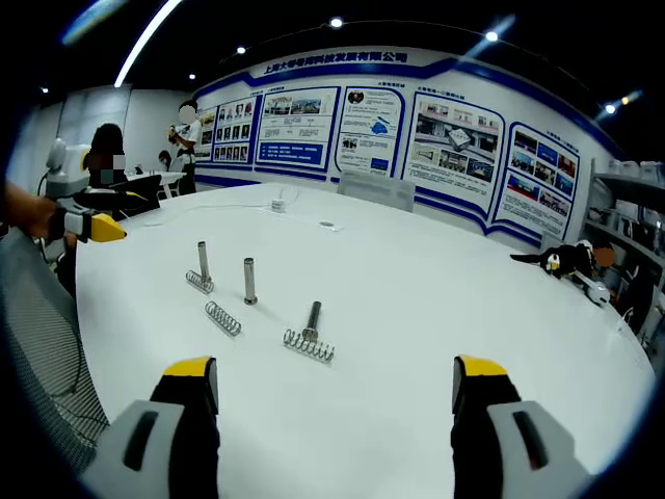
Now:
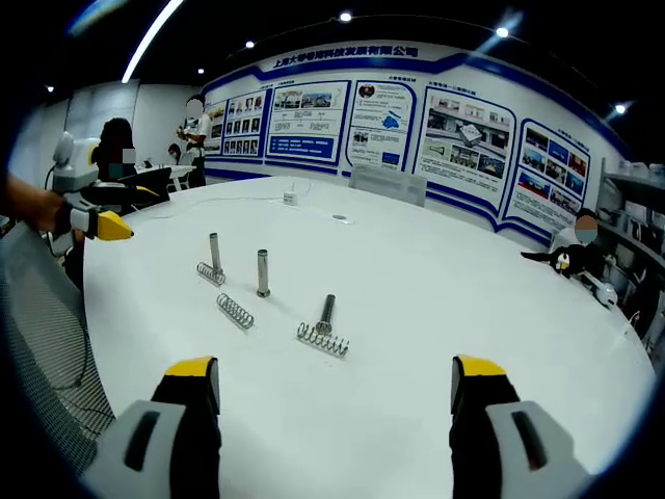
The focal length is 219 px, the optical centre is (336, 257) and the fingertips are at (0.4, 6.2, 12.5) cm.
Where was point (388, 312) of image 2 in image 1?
[374, 317]
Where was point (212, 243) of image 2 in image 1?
[200, 252]
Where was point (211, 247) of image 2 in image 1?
[199, 256]
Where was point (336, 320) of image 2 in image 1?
[322, 327]
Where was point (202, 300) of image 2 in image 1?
[190, 308]
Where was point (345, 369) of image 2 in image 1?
[335, 374]
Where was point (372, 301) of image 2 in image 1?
[359, 307]
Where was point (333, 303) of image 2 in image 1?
[319, 309]
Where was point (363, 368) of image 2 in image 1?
[353, 372]
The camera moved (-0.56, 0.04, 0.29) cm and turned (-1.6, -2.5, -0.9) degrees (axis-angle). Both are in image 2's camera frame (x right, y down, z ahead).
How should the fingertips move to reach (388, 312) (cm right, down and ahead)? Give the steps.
Same point in image 1: (374, 317)
Lens distortion: small
Without the rotation = (374, 317) rotated by (1.6, 2.5, 0.9) degrees = (383, 312)
Parallax in x = 383 − 388 = -5 px, too small to triangulate
Depth ≈ 26.1 cm
Right of the camera ≈ 6.4 cm
Down from the camera ≈ 6.9 cm
From the fingertips = (right, down, depth) − fingertips = (6.4, 6.9, 26.1) − (0.4, 6.2, 12.5) = (6.0, 0.7, 13.6) cm
If I closed now, would that point be between the fingertips? no
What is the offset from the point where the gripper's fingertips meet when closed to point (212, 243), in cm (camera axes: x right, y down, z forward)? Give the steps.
Same point in image 1: (200, 252)
Lens distortion: too large to triangulate
Depth ≈ 25.5 cm
Right of the camera ≈ -16.3 cm
Down from the camera ≈ -1.8 cm
From the fingertips = (right, down, depth) − fingertips = (-16.3, -1.8, 25.5) − (0.4, 6.2, 12.5) = (-16.7, -8.0, 13.0) cm
If I closed now, would that point be between the fingertips? no
